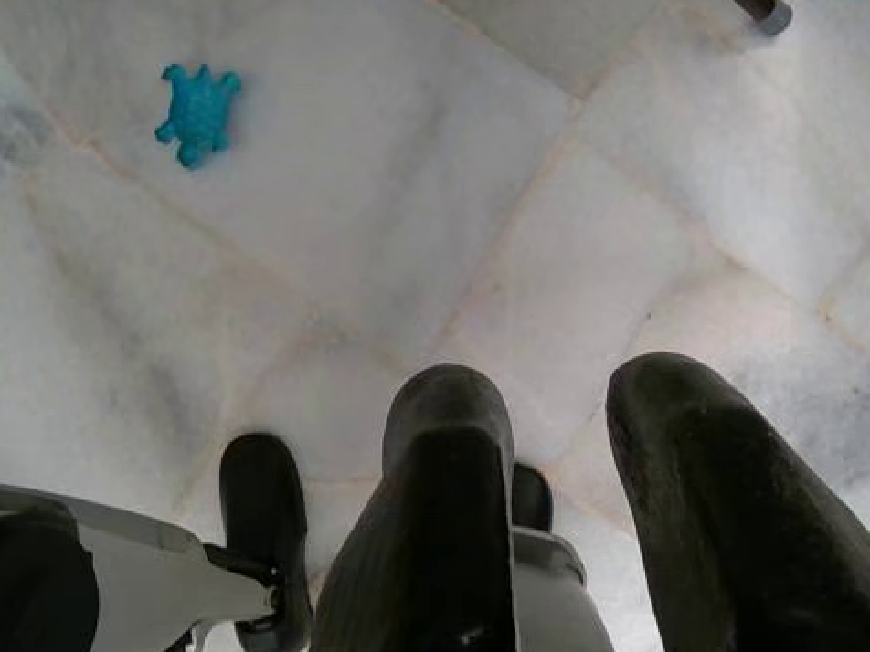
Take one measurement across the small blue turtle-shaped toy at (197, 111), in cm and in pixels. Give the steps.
True span ≈ 9.4 cm
Edges: (190, 169), (204, 64)
Span in pixels = √((204 - 190)² + (169 - 64)²) = 106 px
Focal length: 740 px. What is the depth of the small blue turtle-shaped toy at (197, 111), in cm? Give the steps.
Depth = focal length × true span / span in pixels = 740 × 9.4 / 106 = 65.6 cm
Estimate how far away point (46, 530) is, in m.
0.330
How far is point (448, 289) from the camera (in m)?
0.663
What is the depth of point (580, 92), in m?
0.661
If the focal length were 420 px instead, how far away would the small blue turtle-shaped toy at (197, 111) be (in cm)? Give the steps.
Depth = focal length × true span / span in pixels = 420 × 9.4 / 106 = 37.2 cm
